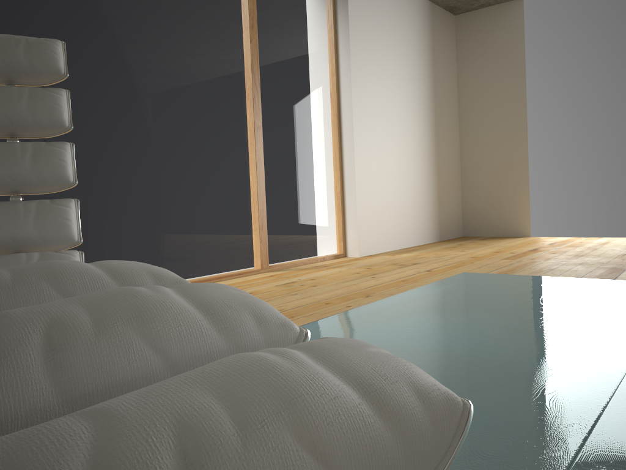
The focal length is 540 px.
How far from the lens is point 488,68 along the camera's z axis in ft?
19.0

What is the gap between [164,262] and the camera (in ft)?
10.3

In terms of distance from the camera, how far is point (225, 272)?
11.5ft

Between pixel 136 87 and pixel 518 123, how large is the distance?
409 cm

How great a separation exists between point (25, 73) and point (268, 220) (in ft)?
7.99

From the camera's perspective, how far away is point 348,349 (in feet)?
1.18

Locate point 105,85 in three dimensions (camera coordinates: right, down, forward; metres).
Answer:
(-1.09, -0.70, 2.85)

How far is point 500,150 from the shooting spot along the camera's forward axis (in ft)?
18.9

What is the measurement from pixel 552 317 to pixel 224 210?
210 cm

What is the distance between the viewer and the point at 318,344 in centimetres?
36

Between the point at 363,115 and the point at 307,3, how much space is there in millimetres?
981

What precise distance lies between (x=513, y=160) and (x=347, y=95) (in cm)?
226

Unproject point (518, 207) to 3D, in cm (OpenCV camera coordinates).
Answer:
(215, -12, 568)

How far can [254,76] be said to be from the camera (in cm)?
369

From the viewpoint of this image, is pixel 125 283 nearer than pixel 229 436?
No

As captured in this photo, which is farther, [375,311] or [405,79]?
[405,79]

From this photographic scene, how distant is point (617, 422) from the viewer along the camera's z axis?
1120mm

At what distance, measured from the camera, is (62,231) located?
52.2 inches

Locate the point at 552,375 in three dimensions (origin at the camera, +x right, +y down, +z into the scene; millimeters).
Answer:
(628, 410, 1419)

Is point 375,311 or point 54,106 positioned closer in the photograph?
point 54,106

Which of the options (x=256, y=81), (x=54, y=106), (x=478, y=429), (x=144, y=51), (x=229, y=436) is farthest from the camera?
(x=256, y=81)

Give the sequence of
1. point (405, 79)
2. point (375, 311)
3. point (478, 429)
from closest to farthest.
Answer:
point (478, 429) → point (375, 311) → point (405, 79)

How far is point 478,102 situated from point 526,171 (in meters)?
0.91
